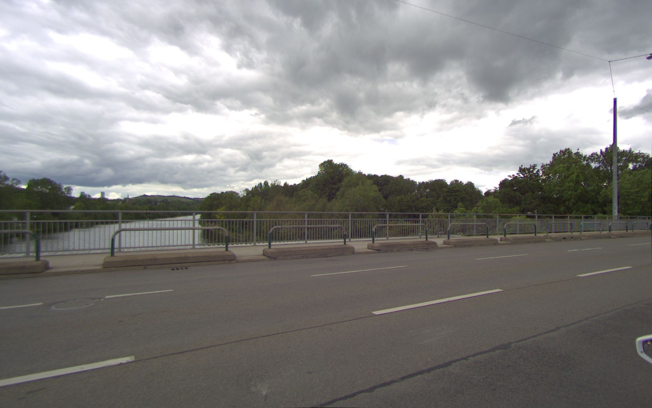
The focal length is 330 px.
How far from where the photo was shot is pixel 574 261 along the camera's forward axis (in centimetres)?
933

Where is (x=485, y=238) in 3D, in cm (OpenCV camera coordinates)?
(756, 146, 1611)

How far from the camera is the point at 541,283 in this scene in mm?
6469

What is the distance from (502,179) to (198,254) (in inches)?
2766

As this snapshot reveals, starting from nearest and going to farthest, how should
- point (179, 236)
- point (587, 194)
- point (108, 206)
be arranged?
point (108, 206)
point (179, 236)
point (587, 194)

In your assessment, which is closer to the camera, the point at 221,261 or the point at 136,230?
the point at 221,261

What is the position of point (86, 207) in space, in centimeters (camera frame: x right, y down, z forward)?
(-759, 3, 1048)

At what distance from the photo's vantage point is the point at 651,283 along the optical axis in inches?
262

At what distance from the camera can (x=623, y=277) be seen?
285 inches

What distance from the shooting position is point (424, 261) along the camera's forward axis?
30.0 ft

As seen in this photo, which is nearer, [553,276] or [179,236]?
[553,276]

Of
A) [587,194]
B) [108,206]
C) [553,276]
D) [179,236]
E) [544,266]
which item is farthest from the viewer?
[587,194]

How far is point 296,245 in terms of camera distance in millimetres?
10956

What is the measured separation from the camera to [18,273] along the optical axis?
7247mm

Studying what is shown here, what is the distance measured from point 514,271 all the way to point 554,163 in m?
66.2

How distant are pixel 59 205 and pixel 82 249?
1.43m

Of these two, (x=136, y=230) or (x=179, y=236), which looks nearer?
(x=136, y=230)

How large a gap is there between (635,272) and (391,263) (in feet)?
18.4

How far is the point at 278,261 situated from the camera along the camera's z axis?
916 cm

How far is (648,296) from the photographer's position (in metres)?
5.62

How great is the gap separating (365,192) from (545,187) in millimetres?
32484

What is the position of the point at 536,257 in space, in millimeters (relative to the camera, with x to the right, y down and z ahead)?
(6388, 1502, 10283)

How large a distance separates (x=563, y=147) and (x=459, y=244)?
62.2 metres
